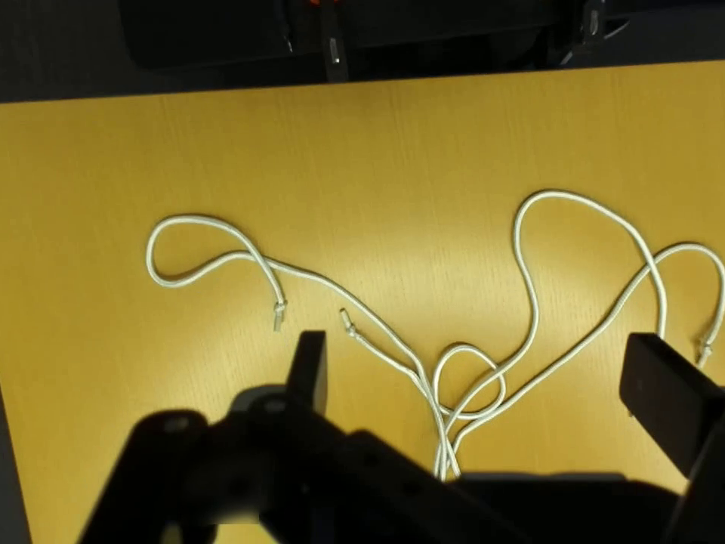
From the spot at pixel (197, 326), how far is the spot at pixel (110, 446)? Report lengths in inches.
6.5 inches or so.
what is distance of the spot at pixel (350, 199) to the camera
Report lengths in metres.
Depth: 0.539 metres.
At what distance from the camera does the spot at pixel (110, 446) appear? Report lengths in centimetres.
Estimated at 59.2 centimetres.
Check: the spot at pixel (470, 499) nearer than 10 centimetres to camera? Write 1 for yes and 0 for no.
1
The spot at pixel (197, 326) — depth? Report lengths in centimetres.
About 56.5 centimetres.
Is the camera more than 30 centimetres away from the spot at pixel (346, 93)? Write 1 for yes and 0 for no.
1
